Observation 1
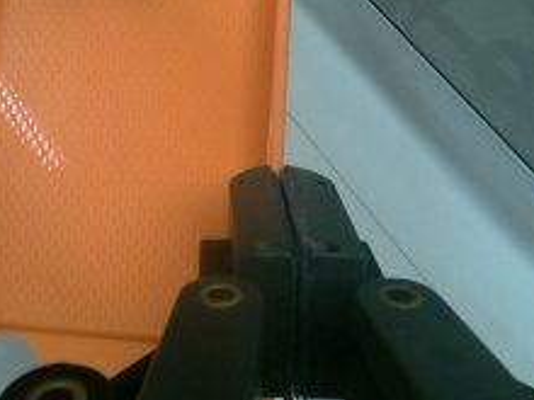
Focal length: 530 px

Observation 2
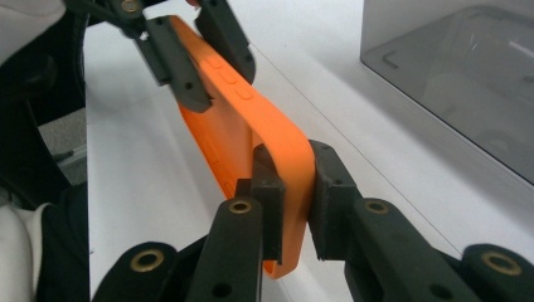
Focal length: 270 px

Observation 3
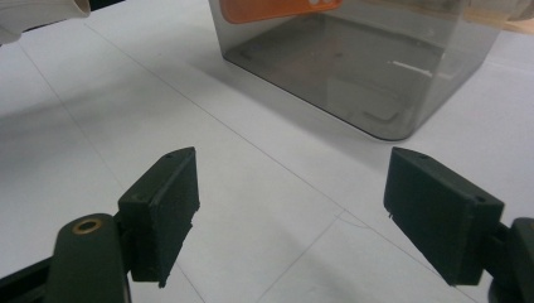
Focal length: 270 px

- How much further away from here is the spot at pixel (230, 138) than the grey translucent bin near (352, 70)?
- I'd say 3.8 cm.
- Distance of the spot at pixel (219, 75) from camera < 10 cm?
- No
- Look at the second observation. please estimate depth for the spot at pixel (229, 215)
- Maybe 6.5 cm.
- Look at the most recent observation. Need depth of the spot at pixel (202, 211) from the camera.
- That's 17.9 cm.
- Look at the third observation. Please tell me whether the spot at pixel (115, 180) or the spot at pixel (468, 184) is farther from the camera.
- That would be the spot at pixel (115, 180).
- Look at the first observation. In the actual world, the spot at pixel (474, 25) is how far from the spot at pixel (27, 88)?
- approx 20.6 cm
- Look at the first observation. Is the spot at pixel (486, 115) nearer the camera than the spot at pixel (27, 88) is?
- No
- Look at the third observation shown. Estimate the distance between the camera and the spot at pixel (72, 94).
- 29.4 cm.
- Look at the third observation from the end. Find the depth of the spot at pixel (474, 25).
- 24.4 cm, roughly.
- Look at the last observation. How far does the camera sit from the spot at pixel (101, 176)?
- 20.8 cm from the camera.
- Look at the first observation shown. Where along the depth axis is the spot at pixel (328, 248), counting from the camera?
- The spot at pixel (328, 248) sits about 7.8 cm away.
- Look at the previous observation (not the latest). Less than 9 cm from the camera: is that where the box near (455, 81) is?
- No
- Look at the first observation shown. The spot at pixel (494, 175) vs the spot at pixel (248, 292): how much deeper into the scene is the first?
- The spot at pixel (494, 175) is farther by 14.7 cm.
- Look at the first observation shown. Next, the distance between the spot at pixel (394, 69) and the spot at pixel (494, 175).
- ~6.2 cm
